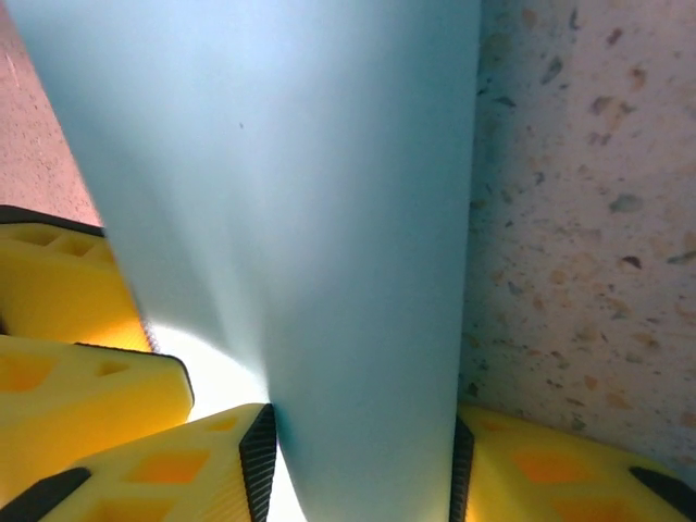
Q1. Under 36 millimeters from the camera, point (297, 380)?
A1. No

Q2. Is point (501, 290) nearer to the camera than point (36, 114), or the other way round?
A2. Point (501, 290)

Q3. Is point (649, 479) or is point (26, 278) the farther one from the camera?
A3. Point (26, 278)

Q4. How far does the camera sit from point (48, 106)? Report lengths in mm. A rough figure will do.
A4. Approximately 218 millimeters

